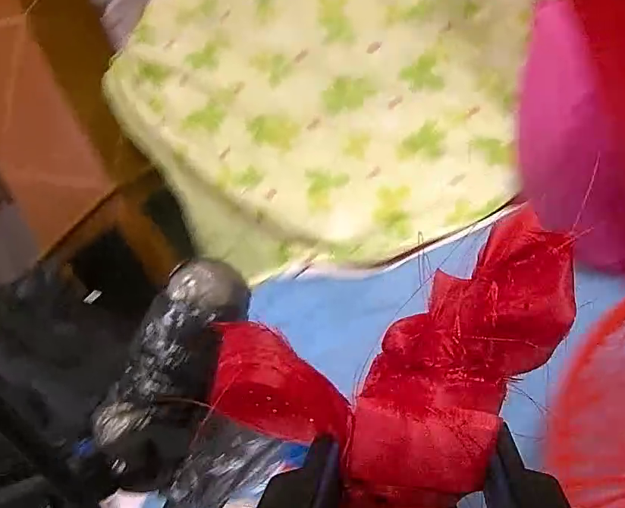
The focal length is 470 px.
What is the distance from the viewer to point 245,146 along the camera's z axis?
116.0 centimetres

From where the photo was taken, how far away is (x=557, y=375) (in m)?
0.397

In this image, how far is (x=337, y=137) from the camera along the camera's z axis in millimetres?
1111

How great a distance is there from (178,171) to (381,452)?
1.256 m

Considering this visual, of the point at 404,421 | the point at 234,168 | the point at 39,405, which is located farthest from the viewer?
the point at 234,168

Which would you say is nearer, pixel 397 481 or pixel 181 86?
pixel 397 481

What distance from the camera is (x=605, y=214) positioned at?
464mm

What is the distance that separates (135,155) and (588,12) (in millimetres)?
1199

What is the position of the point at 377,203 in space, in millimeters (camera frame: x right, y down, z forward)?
(141, -111, 1021)

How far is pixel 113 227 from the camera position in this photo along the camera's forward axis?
118.1cm

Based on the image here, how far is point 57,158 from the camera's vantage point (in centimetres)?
113.5

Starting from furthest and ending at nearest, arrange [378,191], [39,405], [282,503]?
[378,191], [39,405], [282,503]

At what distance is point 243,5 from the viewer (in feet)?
3.569

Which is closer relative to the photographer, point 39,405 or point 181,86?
point 39,405

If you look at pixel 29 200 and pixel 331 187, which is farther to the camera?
pixel 29 200

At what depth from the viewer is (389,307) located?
0.744 meters

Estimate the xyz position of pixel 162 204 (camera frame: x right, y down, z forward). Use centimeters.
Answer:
(-43.2, -14.6, 128.6)

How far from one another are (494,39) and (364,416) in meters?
0.923

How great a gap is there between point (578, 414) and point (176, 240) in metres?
1.203

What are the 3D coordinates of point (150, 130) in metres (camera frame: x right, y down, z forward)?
(-0.456, -0.344, 1.207)

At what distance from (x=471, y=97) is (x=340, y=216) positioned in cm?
40.7

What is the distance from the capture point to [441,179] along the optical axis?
976 mm

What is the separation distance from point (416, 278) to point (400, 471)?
696mm
